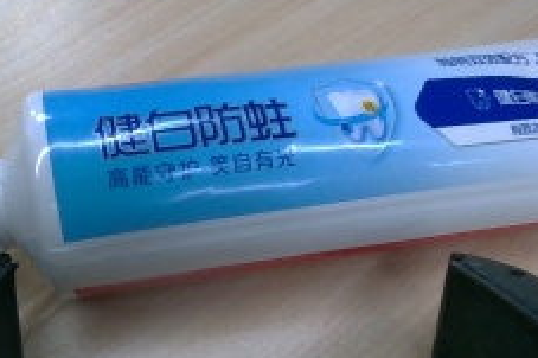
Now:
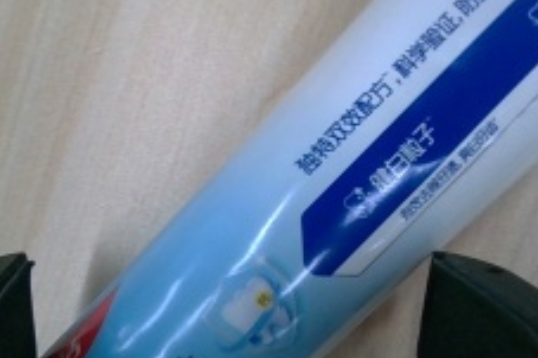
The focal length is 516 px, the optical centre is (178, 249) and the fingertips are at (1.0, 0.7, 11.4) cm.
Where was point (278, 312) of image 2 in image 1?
[377, 122]
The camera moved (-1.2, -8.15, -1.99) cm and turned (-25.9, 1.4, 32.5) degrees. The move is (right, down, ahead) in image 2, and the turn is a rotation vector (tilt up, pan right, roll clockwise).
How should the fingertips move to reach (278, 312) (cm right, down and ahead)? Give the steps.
In image 1: (377, 122)
Lens distortion: small
With the camera's turn undone = (377, 122) rotated by (25.9, -1.4, -32.5) degrees = (215, -290)
Parallax in y = -290 - 312 = -602 px
Pixels from centre = -290 - 249 = -539 px
Depth = (focal length · move down - pixels from centre · move ahead) / parallax = (516 · (-8.15) - (-539) · (-1.99)) / (-602) = (-4205.4 - 1072.61) / (-602) = -5278.01 / (-602) = 8.8 cm
Right of the camera = (x - centre x) · depth / focal length = (278 - 178) · 8.8 / 516 = 1.7 cm
Down from the camera = (y - centre y) · depth / focal length = (312 - 249) · 8.8 / 516 = 1.1 cm
From the fingertips = (right, down, depth) - fingertips = (1.7, 1.1, 8.8) - (1.0, 0.7, 11.4) = (0.7, 0.4, -2.6) cm
Is that point where the fingertips would close? maybe
